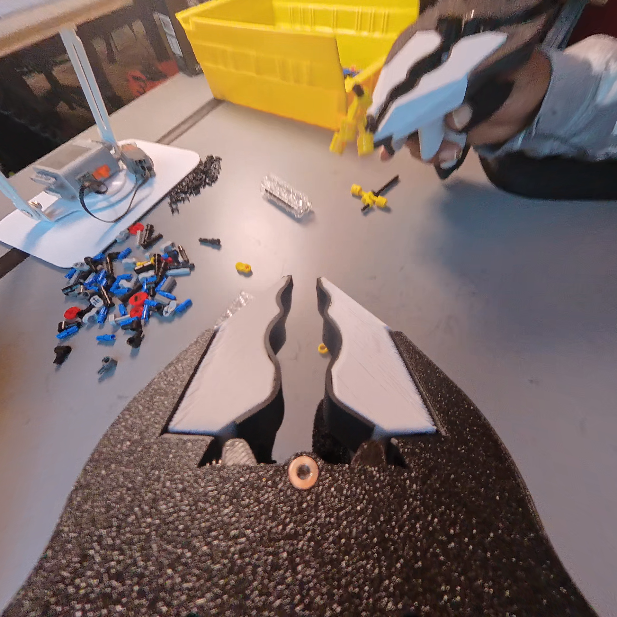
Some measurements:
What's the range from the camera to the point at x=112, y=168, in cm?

33.1 cm

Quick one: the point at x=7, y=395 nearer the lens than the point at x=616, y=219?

Yes

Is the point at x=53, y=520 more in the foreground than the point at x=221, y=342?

No

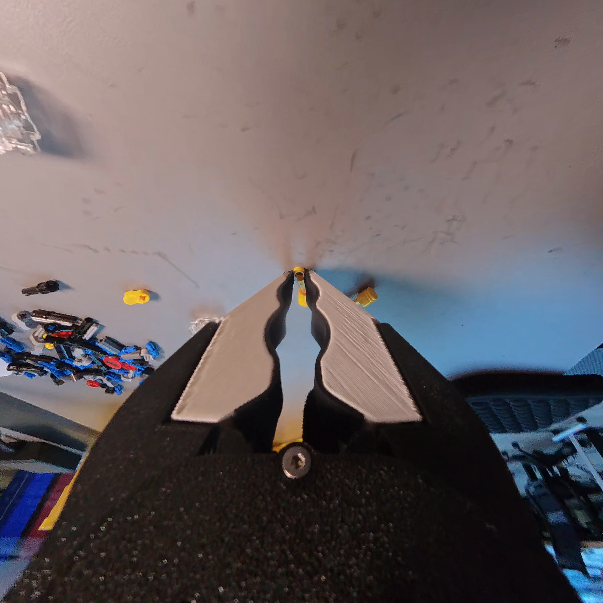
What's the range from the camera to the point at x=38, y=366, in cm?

22.2 cm

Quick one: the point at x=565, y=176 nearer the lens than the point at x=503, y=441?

Yes

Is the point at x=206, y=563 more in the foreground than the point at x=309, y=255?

Yes

